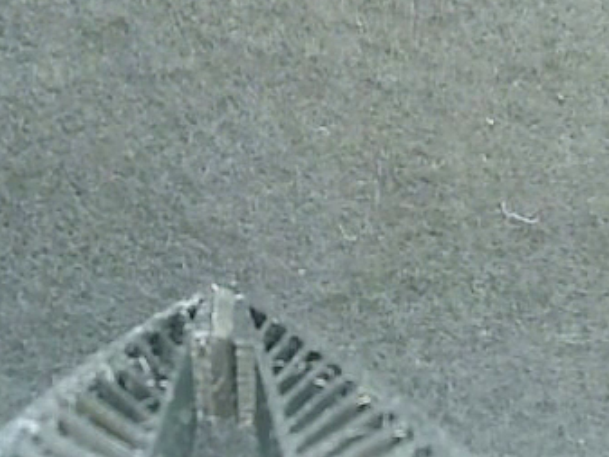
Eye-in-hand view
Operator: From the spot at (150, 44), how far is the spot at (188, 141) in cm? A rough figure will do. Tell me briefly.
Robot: I'd say 2 cm.
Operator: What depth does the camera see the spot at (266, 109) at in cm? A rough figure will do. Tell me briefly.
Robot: About 15 cm from the camera.
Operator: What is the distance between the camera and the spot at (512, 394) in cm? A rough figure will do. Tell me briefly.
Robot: About 14 cm.
